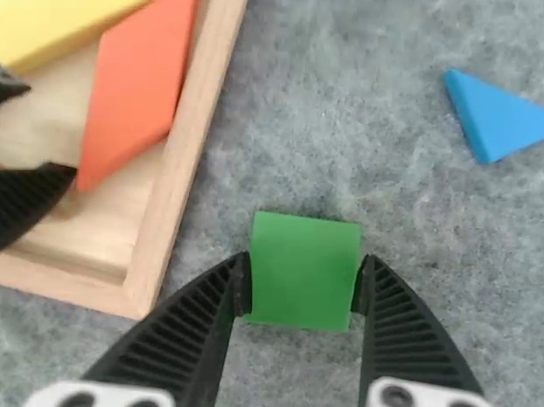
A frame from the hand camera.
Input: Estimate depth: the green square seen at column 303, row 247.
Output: I'd estimate 5.1 inches.
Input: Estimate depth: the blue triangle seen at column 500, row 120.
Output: I'd estimate 5.4 inches.
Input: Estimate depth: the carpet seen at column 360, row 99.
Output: I'd estimate 5.5 inches.
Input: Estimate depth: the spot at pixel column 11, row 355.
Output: I'd estimate 5.2 inches.
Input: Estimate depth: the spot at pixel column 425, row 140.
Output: I'd estimate 5.6 inches.
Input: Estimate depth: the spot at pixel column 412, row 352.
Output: I'd estimate 3.5 inches.
